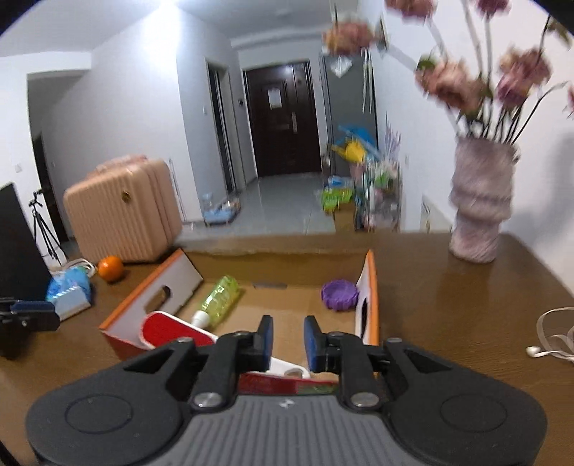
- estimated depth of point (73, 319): 0.41 metres
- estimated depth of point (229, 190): 3.73 metres
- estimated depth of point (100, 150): 2.57 metres
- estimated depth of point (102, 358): 0.32 metres
